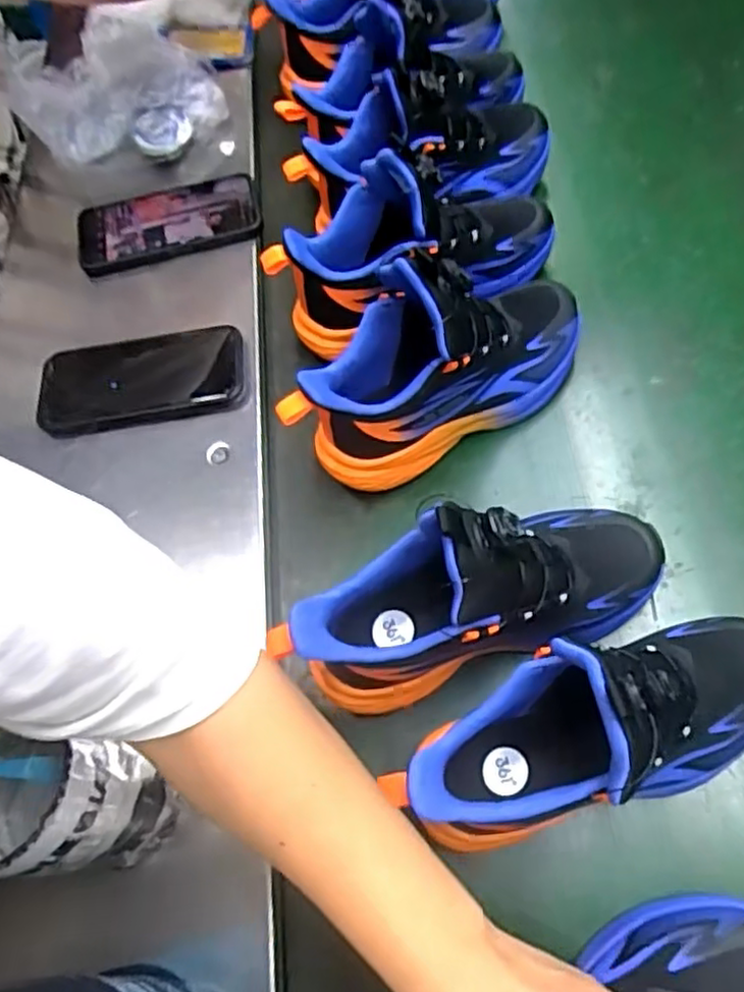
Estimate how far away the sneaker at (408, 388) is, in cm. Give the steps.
Edge pixels: (538, 281), (368, 493)
Actual size across the line of sight ≈ 20.0 cm
Size in the image = √((538 − 368)² + (493 − 281)²) = 272 px
Focal length ≈ 690 px
Depth = focal length × actual size / size in the image = 690 × 20.0 / 272 = 50.7 cm
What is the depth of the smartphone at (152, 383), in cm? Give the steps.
Edge pixels: (37, 399), (244, 365)
Actual size across the line of sight ≈ 17.2 cm
Size in the image = √((244 − 37)² + (399 − 365)²) = 210 px
Depth = focal length × actual size / size in the image = 690 × 17.2 / 210 = 56.5 cm
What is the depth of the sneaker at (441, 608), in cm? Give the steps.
Edge pixels: (271, 656), (651, 524)
Actual size across the line of sight ≈ 24.7 cm
Size in the image = √((651 − 271)² + (656 − 524)²) = 402 px
Depth = focal length × actual size / size in the image = 690 × 24.7 / 402 = 42.4 cm
